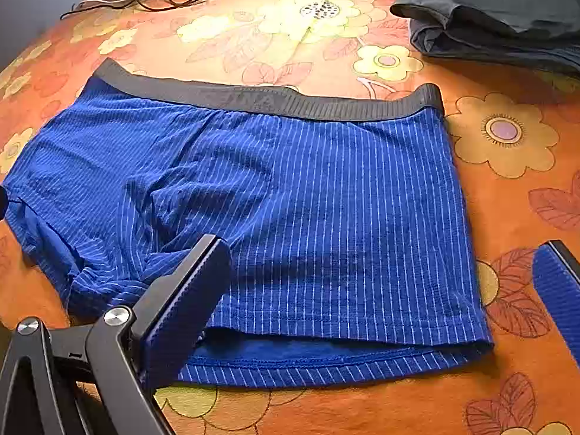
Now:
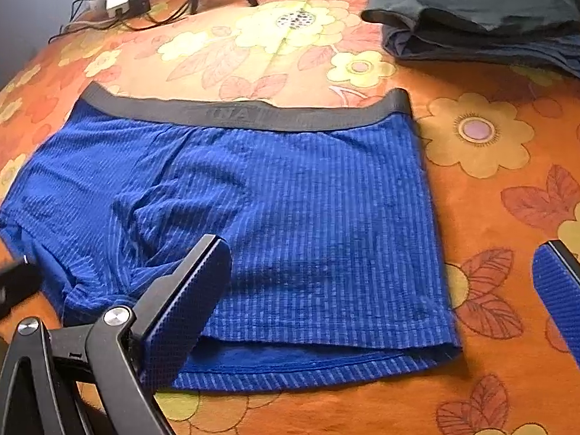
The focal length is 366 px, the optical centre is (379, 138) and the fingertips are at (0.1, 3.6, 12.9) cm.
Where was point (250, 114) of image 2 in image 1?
[275, 100]
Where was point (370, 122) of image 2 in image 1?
[401, 115]
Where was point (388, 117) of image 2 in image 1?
[420, 111]
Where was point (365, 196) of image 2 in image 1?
[396, 189]
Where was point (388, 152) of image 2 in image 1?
[420, 146]
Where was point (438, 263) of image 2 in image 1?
[469, 259]
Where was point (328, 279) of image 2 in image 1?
[358, 272]
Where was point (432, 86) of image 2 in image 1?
[460, 85]
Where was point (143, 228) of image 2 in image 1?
[160, 210]
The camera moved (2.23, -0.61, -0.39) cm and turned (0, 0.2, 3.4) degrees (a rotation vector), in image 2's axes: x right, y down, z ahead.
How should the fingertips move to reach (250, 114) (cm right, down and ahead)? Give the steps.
Same point in image 1: (275, 100)
Lens distortion: too large to triangulate
Depth by eye ≈ 30.4 cm
Right of the camera ≈ -11.2 cm
Down from the camera ≈ -2.1 cm
From the fingertips = (right, down, depth) - fingertips = (-11.2, -2.1, 30.4) - (0.1, 3.6, 12.9) = (-11.3, -5.7, 17.5) cm
Between the fingers? no
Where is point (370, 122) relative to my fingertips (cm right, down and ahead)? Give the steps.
Same point in image 1: (401, 115)
Lens distortion: small
With the camera's turn undone = (401, 115) rotated by (0, -0.2, -3.4) degrees = (398, 114)
Shift in x = 398 - 370 = 28 px
Pixels from centre = 398 - 379 = 19 px
Depth = (focal length · move right - pixels from centre · move ahead) / shift = (366 · 2.23 - 19 · (-0.39)) / 28 = (816.18 - (-7.41)) / 28 = 823.59 / 28 = 29.4 cm
Right of the camera = (x - centre x) · depth / focal length = (370 - 379) · 29.4 / 366 = -0.7 cm
Down from the camera = (y - centre y) · depth / focal length = (122 - 138) · 29.4 / 366 = -1.3 cm
From the fingertips = (right, down, depth) - fingertips = (-0.7, -1.3, 29.4) - (0.1, 3.6, 12.9) = (-0.8, -4.9, 16.5) cm
Between the fingers? no
